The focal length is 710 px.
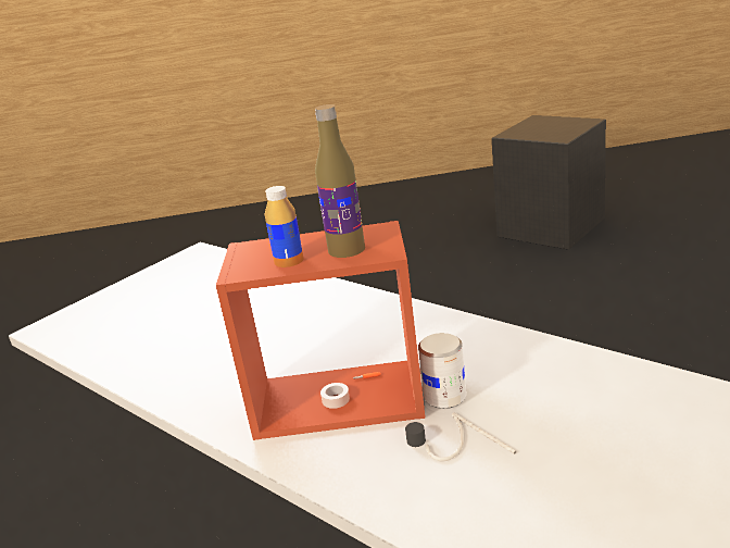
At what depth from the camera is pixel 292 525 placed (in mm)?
2101

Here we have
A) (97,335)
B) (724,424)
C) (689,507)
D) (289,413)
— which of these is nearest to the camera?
(689,507)

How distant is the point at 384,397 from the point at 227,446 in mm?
279

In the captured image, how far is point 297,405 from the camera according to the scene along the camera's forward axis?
1263 mm

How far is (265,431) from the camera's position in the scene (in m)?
1.208

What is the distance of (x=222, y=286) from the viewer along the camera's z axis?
1.085 metres

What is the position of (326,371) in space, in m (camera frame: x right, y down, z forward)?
(-0.073, 0.183, 1.348)

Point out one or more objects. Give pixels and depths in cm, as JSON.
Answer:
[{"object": "bottle", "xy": [282, 228], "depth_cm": 108.3}, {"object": "can", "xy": [442, 370], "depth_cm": 118.5}]

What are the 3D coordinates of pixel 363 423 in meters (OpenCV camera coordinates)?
(-0.003, 0.251, 1.207)

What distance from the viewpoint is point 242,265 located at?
3.731ft

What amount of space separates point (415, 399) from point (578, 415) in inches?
10.36

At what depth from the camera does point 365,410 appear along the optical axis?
122.4 centimetres

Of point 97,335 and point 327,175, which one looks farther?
point 97,335

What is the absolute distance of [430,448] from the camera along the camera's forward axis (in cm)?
113.8

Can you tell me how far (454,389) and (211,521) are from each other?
125.9 centimetres

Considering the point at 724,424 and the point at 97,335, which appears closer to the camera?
the point at 724,424

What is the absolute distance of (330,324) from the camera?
5.029 feet

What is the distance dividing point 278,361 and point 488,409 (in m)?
0.441
